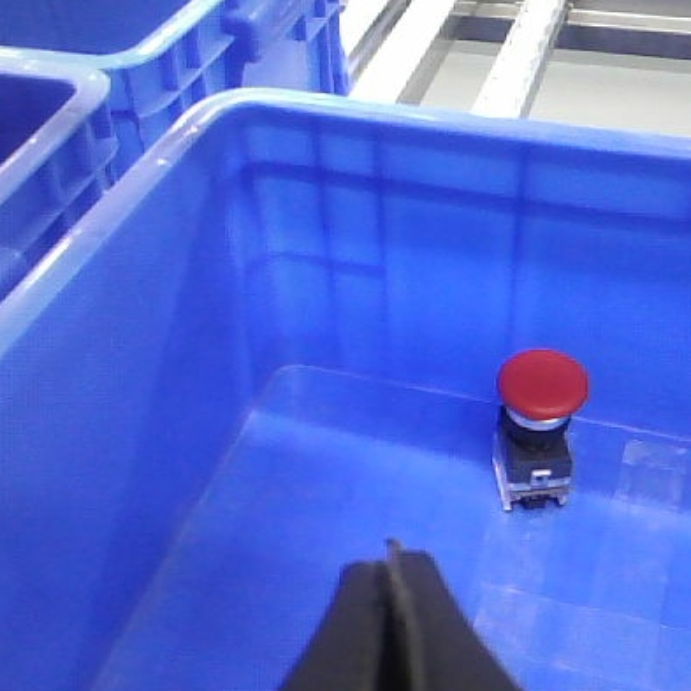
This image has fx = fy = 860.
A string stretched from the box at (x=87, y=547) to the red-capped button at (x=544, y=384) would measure 18.8 centimeters.
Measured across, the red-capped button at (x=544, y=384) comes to 3.6 centimeters.
